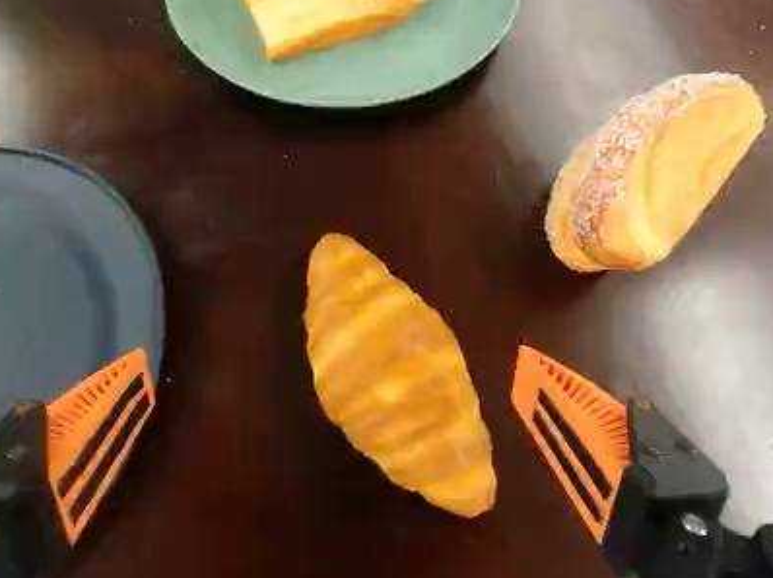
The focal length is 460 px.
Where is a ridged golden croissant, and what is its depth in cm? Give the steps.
Pixel: (389, 373)
Edge pixels: (307, 291), (494, 478)
Apparent size = √((494 - 307)² + (478 - 291)²) = 264 px
Physical size ≈ 11.6 cm
Depth = focal length · physical size / apparent size = 460 · 11.6 / 264 = 20.2 cm
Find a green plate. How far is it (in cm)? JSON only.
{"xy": [395, 64], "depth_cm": 31.1}
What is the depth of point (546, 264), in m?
0.259
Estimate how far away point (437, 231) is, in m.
0.269
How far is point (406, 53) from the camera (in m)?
0.316
